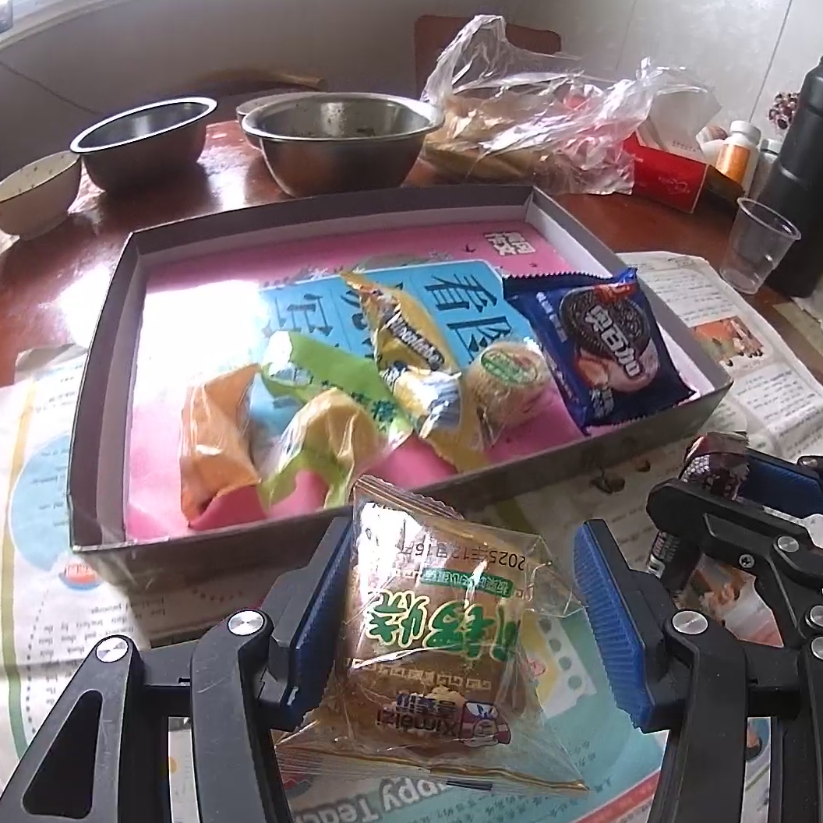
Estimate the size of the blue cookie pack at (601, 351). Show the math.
True size ≈ 7.0 cm
Opposite edges: (566, 274), (632, 419)
Size in the image = sqrt((632 - 566)^2 + (419 - 274)^2) = 159 px
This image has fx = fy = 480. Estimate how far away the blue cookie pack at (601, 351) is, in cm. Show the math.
Distance from the camera = focal length * true size / size in the image = 480 * 7.0 / 159 = 21.1 cm
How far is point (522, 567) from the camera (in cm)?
10.0
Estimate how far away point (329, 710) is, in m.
0.078
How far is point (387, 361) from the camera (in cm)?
21.8
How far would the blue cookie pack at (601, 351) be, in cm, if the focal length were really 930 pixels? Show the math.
Distance from the camera = focal length * true size / size in the image = 930 * 7.0 / 159 = 40.9 cm
